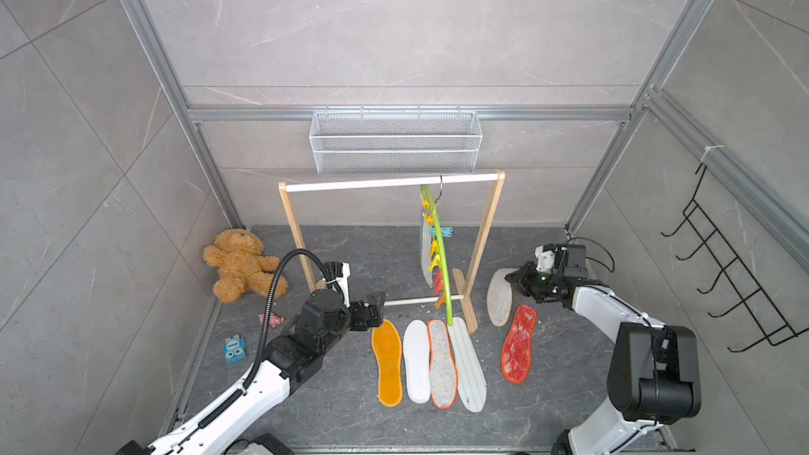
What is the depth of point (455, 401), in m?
0.85
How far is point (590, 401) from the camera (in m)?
0.86
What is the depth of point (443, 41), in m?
0.81
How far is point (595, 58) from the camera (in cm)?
84.4
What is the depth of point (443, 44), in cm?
81.6
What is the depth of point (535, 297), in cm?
87.1
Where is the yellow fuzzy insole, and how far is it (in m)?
(387, 348), 0.942 m
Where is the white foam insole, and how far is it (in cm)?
(418, 365), 90.6 cm
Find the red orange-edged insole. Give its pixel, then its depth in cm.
(517, 346), 94.6 cm
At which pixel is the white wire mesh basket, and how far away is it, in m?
(353, 149), 0.951 m
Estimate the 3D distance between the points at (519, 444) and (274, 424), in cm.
56.7
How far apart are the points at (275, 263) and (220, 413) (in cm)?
67.3
